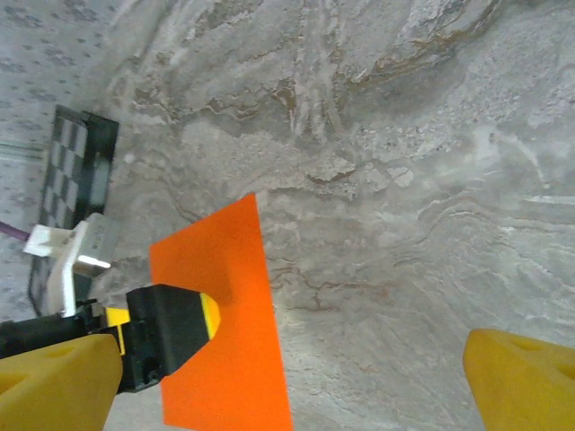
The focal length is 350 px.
Checking: how far is the spot at column 71, row 311 from my camera right now?
The depth is 0.239 m.
Tell me which of the spot at column 65, row 131 and the spot at column 315, row 274 is more distant from the lens.
The farther one is the spot at column 65, row 131.
Depth estimate for the spot at column 447, row 307, please.
It's 0.185 m away.
Say the depth of the spot at column 75, row 271.
Its depth is about 0.259 m.
So how far away from us is the spot at column 268, row 273 in this picture?
It's 0.279 m away.
